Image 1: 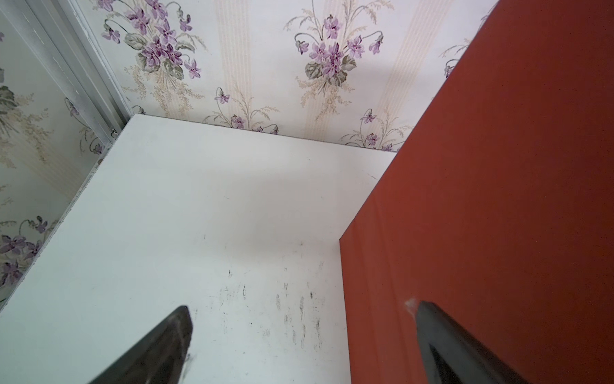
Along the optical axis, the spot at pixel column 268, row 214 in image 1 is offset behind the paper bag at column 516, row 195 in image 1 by 0.22 metres.
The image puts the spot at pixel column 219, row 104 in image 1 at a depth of 0.36 metres.
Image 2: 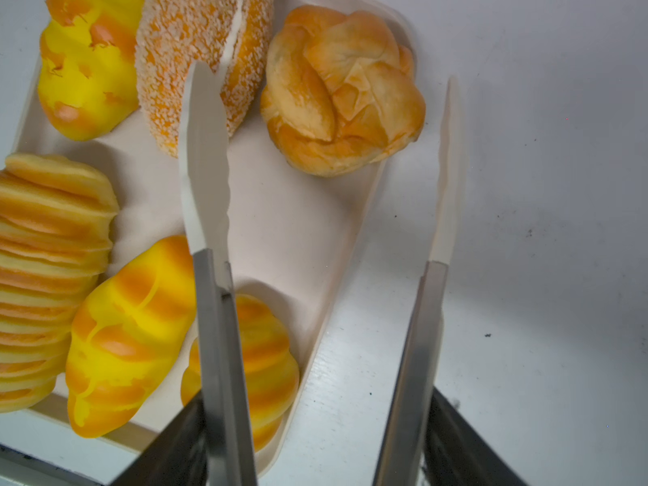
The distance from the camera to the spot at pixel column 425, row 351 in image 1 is 0.09 metres.
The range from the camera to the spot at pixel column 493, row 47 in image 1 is 0.10 metres.
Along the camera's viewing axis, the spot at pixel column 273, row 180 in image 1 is 0.33 metres out.
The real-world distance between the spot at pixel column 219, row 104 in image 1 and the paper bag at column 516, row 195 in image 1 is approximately 0.37 metres.
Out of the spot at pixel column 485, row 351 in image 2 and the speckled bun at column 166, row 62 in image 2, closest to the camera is the speckled bun at column 166, row 62 in image 2.
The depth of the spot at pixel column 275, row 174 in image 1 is 0.34 metres.
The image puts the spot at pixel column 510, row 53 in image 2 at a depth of 0.19 metres.
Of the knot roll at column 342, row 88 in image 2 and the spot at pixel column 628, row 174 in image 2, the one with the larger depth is the spot at pixel column 628, row 174 in image 2.
